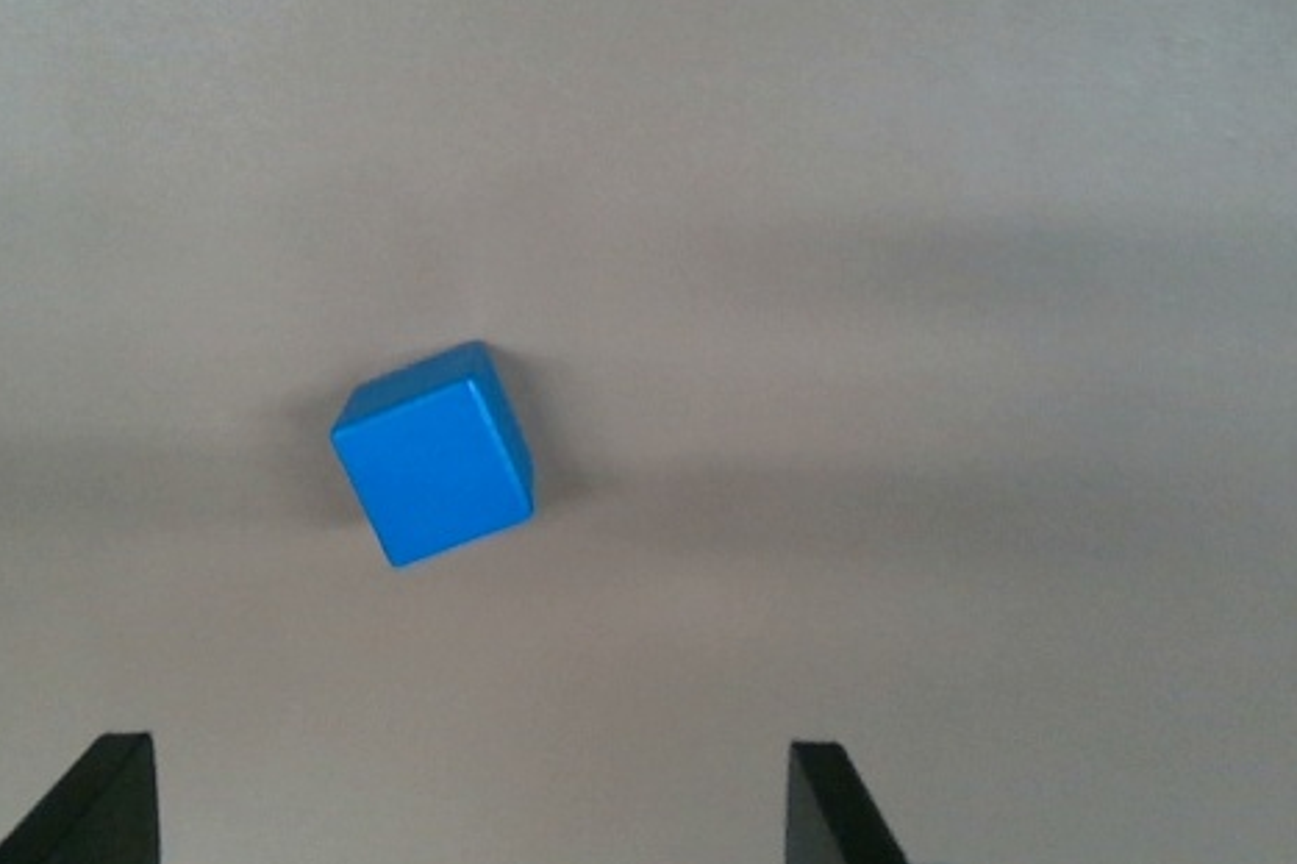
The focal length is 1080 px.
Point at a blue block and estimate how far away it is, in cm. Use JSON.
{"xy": [437, 454], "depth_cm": 32.9}
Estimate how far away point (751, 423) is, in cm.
37.8
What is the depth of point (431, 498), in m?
0.332
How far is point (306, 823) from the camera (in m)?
0.416
